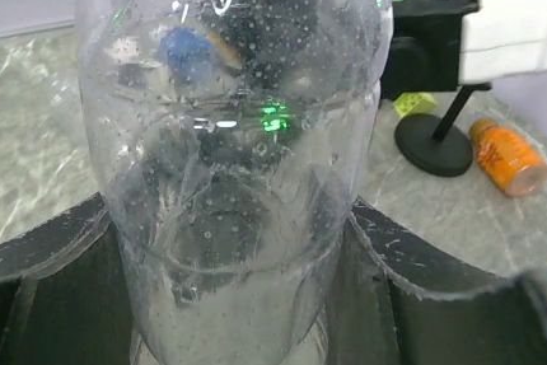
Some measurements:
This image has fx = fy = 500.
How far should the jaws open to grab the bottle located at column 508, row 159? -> 66 mm
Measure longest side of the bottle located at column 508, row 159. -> 124 mm
